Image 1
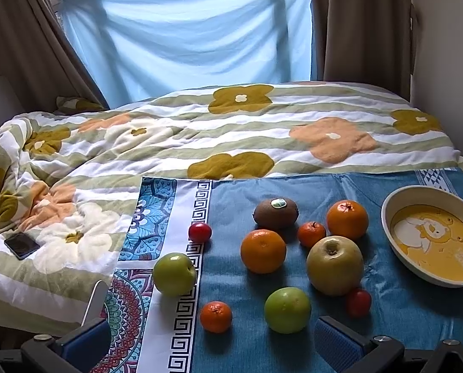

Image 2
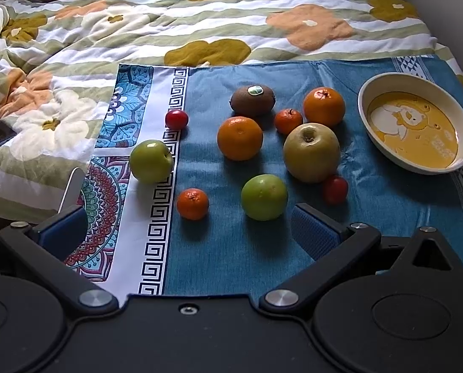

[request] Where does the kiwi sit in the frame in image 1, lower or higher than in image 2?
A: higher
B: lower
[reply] B
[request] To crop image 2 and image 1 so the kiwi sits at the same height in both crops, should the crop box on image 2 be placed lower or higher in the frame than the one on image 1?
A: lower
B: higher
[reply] B
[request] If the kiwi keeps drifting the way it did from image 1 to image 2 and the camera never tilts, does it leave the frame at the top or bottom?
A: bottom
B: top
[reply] B
